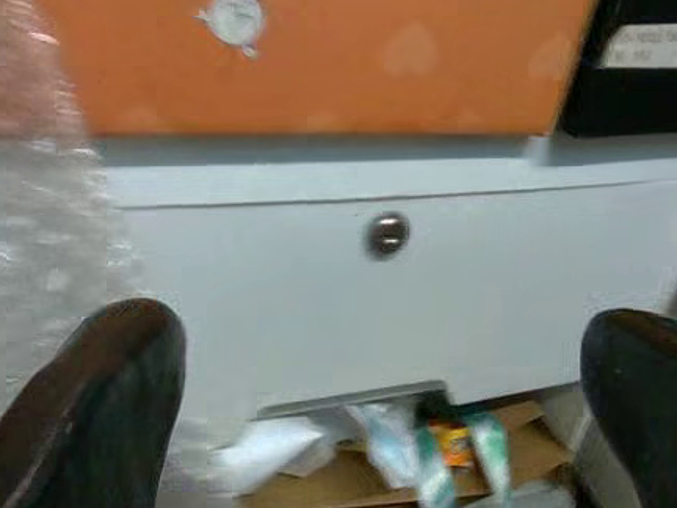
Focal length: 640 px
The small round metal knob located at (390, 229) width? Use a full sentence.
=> From the image, the width of the small round metal knob located at (390, 229) is estimated at 1.9 cm.
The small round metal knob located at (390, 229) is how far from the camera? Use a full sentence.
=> Measured from the camera, the small round metal knob located at (390, 229) is 28.6 cm away.
